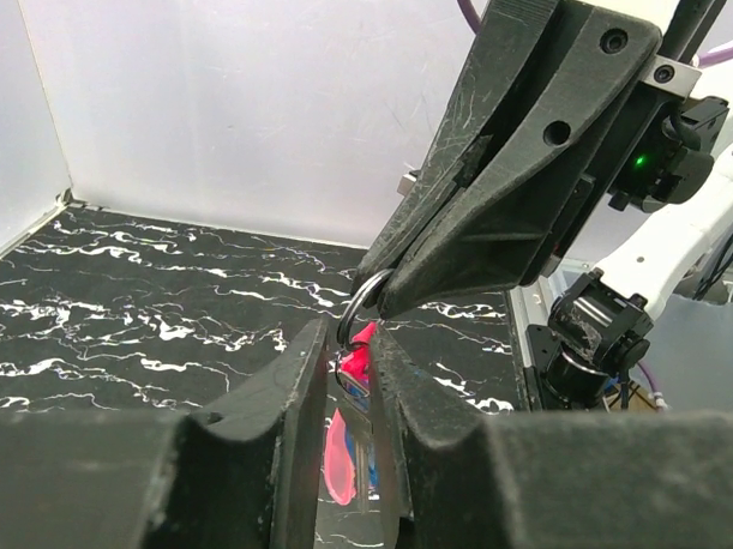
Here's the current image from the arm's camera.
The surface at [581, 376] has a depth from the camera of 498 millimeters.
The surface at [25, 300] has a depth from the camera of 574 millimeters.
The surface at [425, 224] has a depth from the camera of 149 millimeters.
